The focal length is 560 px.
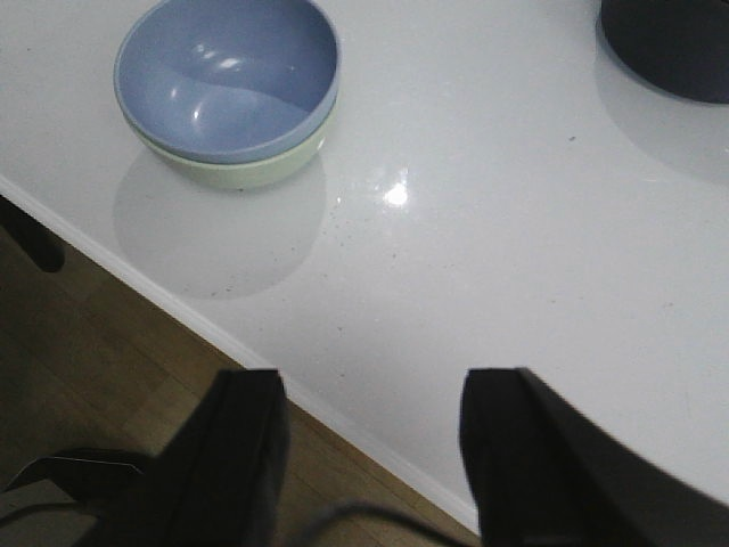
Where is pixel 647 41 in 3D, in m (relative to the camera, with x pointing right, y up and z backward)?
(0.216, 0.164, -0.426)

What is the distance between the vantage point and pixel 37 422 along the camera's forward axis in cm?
111.7

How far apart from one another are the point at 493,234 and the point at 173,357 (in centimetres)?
96.1

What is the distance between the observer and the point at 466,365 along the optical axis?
13.20 inches

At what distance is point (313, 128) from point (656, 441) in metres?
0.266

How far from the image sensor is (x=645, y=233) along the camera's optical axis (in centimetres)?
38.4

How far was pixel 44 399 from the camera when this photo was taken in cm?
113.9

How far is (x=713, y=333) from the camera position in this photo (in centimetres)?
35.3

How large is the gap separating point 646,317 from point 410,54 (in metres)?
0.262

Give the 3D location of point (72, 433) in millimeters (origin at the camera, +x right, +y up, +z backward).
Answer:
(-568, -341, -1113)

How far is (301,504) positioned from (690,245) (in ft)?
2.786

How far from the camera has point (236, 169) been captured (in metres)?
0.323

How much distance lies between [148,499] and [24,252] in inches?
54.57

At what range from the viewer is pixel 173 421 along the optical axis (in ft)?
3.705

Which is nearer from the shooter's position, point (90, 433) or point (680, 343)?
point (680, 343)

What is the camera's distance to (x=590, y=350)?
34.4cm

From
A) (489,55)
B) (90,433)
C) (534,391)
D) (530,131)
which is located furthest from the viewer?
(90,433)

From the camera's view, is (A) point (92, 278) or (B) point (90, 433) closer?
(B) point (90, 433)

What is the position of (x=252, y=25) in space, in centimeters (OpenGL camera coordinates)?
(-7.3, 15.7, -37.8)

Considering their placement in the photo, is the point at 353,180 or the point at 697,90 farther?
the point at 697,90

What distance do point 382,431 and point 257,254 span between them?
135 mm

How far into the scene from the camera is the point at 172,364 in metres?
1.175

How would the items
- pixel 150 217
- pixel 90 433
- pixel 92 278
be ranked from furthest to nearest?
pixel 92 278 → pixel 90 433 → pixel 150 217
